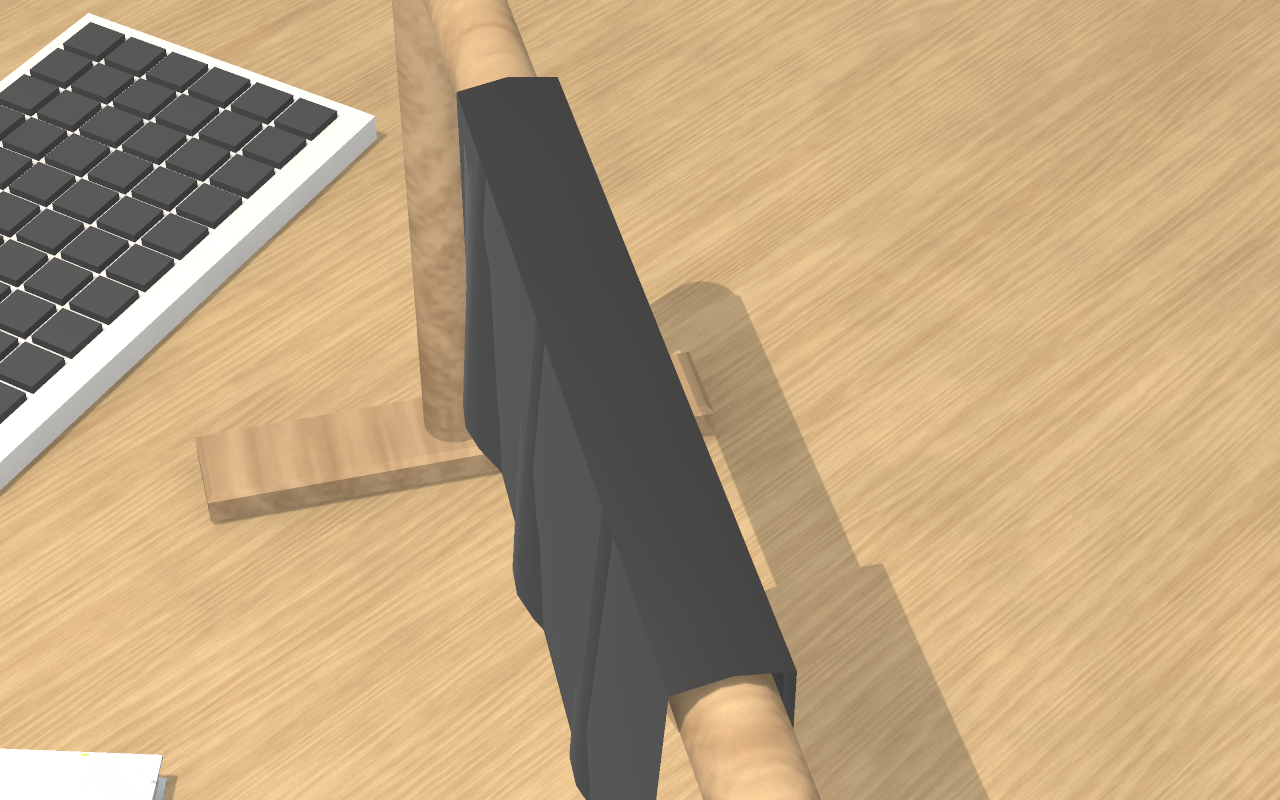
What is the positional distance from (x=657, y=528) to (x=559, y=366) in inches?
2.02

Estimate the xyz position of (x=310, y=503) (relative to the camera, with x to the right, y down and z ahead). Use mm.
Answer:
(-102, 32, 802)

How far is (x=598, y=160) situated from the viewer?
3.059 ft

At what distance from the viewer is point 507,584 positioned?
0.780m

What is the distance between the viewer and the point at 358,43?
985mm

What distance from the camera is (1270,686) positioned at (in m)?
0.750

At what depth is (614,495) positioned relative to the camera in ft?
1.645

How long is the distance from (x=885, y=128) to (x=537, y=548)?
1.351 feet

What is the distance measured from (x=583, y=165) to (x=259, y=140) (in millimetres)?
358

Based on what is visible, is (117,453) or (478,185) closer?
(478,185)

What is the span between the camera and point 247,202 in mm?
892

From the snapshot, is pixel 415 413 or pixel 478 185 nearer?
pixel 478 185

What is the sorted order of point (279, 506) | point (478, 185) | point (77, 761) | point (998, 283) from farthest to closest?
point (998, 283) > point (279, 506) > point (77, 761) > point (478, 185)

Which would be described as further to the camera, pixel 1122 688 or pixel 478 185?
pixel 1122 688

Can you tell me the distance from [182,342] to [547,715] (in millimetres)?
203

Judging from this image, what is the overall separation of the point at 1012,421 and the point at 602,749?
1.109 feet

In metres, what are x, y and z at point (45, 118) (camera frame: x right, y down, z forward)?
(-0.211, -0.100, 0.924)

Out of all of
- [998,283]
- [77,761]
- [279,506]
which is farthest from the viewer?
[998,283]

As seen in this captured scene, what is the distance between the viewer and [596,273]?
549mm

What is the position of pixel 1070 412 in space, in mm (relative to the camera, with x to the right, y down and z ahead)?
(138, 4, 835)

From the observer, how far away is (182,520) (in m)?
0.799

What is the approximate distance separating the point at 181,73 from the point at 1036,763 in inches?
16.26

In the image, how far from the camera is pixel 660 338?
53.6 centimetres
